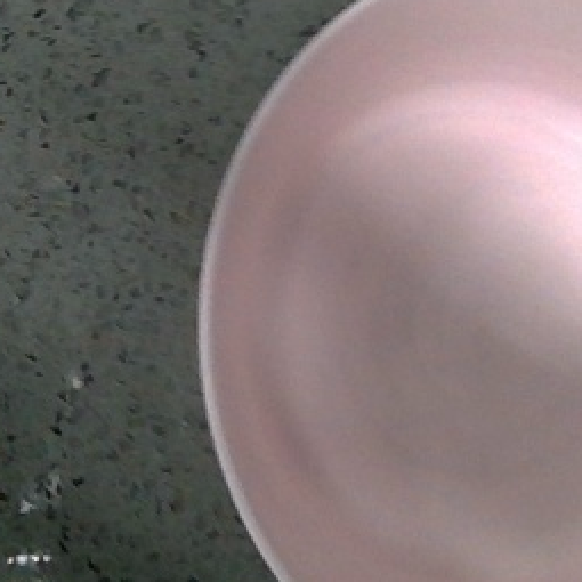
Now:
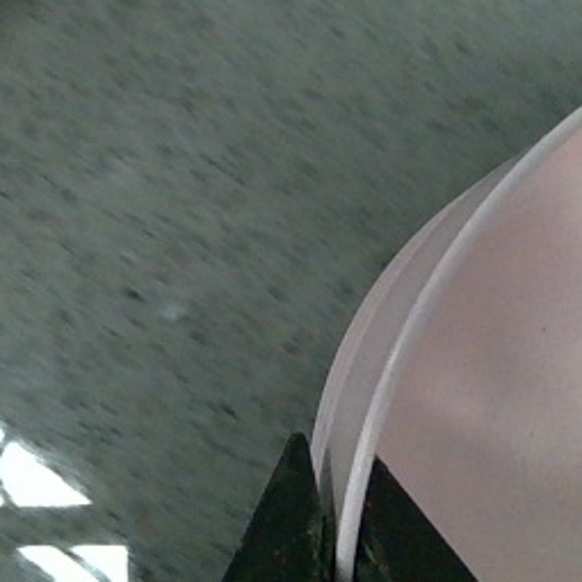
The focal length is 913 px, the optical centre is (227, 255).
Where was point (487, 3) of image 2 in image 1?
out of view
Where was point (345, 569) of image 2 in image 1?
on the gripper
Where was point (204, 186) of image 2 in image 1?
out of view
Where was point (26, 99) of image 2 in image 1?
out of view
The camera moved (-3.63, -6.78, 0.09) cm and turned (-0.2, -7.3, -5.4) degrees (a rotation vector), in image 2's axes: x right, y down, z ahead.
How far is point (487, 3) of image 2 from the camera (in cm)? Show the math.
In image 1: out of view, so can't triangulate
Depth by eye ~ 17.9 cm
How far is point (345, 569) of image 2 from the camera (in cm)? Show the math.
In image 1: it moves with the camera, so can't triangulate
Depth by eye ~ 8.3 cm
